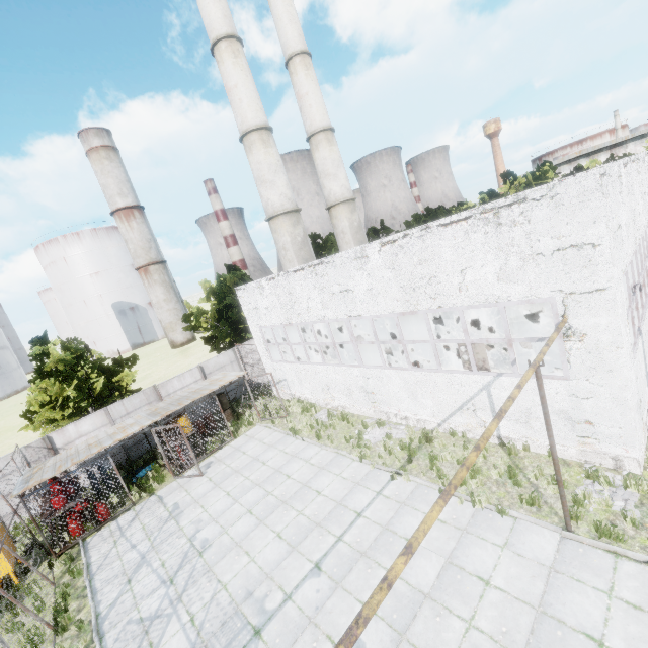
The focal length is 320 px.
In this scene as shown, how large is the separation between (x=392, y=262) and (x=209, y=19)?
2427 cm

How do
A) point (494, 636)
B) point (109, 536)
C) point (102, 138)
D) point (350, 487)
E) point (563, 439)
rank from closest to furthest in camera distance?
point (494, 636) < point (563, 439) < point (350, 487) < point (109, 536) < point (102, 138)

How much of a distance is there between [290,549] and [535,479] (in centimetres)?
768

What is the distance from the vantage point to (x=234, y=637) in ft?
26.3

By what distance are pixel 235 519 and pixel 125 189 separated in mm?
66706

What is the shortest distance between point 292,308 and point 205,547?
426 inches

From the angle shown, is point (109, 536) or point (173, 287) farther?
point (173, 287)

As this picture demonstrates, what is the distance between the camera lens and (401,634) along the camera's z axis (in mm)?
6973

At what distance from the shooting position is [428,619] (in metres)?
7.08

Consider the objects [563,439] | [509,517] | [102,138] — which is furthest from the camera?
[102,138]

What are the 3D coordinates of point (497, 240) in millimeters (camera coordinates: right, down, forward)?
(4869, -2342, 9086)

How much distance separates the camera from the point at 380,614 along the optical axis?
748 centimetres

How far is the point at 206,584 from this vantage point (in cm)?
973

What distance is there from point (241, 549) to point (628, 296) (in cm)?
1426

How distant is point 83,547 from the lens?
43.6ft

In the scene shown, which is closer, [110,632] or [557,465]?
[557,465]

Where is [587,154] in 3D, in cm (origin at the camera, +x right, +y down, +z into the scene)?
(3480, -2238, 4275)

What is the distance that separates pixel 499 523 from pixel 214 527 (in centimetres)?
963

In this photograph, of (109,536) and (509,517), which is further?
(109,536)

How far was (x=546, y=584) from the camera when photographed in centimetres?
700

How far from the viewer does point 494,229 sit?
29.7ft

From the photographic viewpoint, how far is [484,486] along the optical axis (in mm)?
9938

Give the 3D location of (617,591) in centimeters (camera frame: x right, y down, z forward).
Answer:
(588, 538, 650)
